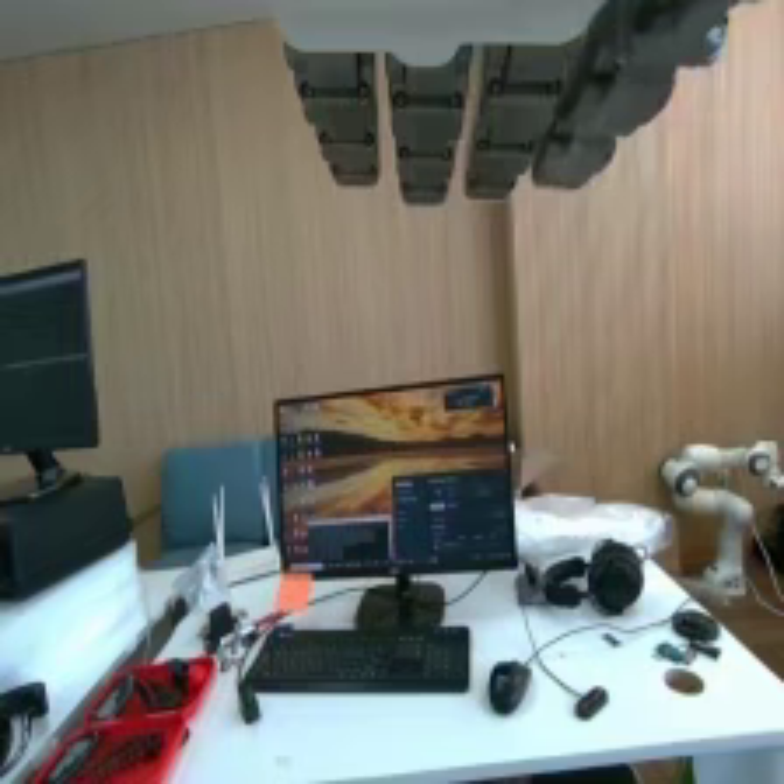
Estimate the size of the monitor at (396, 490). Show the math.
Real size ≈ 51.9 cm
Opposite edges: (282, 501), (509, 480)
Apparent size = sqrt((509 - 282)^2 + (501 - 480)^2) = 228 px
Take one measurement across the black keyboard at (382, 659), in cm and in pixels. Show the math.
Real size ≈ 42.5 cm
Opposite edges: (257, 659), (467, 659)
Apparent size = 467 - 257 = 210 px
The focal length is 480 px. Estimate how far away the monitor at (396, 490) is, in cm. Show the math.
Distance from the camera = focal length * real size / apparent size = 480 * 51.9 / 228 = 109.3 cm
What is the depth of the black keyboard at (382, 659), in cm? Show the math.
Distance from the camera = focal length * real size / apparent size = 480 * 42.5 / 210 = 97.1 cm
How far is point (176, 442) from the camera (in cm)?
274.9
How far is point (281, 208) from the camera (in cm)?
269.5
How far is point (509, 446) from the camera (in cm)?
104.8
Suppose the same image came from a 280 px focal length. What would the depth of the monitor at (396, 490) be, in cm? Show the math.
Distance from the camera = focal length * real size / apparent size = 280 * 51.9 / 228 = 63.7 cm
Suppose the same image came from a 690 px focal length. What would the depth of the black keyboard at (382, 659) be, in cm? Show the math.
Distance from the camera = focal length * real size / apparent size = 690 * 42.5 / 210 = 139.6 cm
